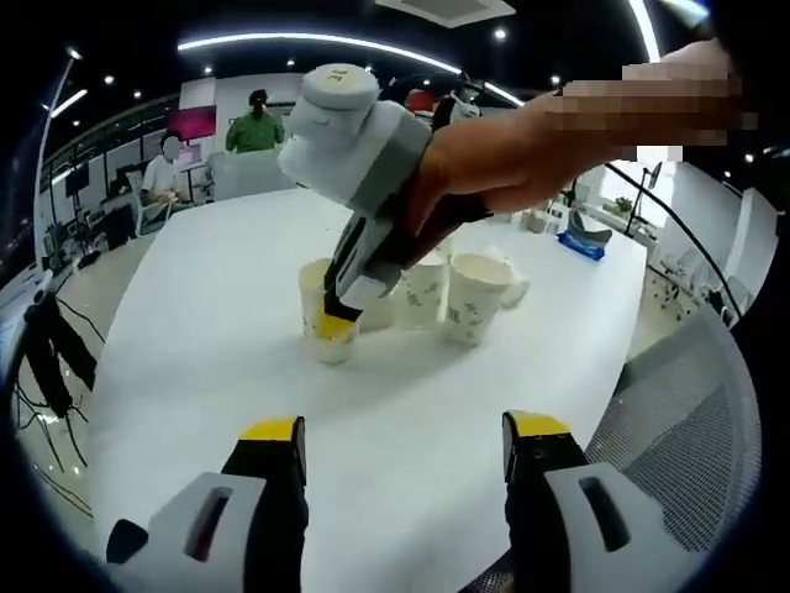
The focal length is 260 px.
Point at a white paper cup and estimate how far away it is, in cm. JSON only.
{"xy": [470, 321], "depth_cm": 28.7}
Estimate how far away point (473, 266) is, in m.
0.304
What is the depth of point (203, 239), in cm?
51.4
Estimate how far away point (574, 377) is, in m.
0.269
